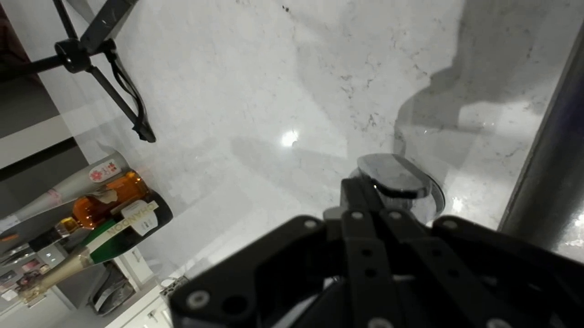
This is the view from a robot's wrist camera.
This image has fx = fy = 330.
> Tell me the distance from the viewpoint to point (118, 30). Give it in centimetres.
About 47.9 centimetres from the camera.
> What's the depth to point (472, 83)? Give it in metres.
Estimated at 0.199 metres.
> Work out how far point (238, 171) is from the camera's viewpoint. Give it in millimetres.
Depth: 469 millimetres.
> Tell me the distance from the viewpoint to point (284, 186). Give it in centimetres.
Somewhere near 40.7 centimetres.
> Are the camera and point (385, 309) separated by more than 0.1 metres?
no
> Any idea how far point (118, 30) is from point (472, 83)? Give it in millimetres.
I get 476 millimetres.
